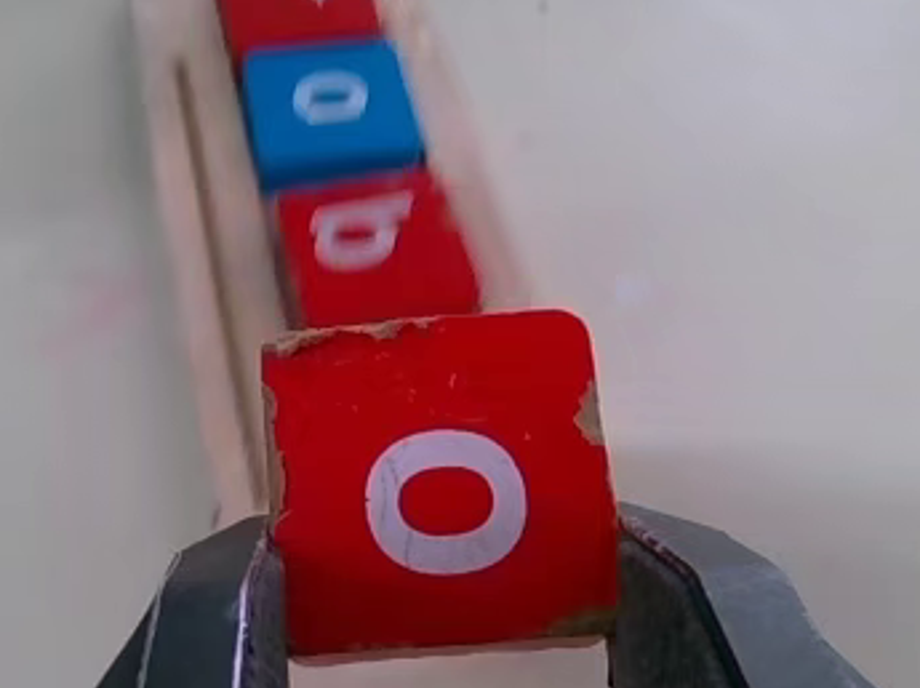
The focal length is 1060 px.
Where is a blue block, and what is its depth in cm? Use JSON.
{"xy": [326, 108], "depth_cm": 20.2}
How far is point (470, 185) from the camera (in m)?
0.205
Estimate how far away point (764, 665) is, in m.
0.067
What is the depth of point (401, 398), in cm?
9.8
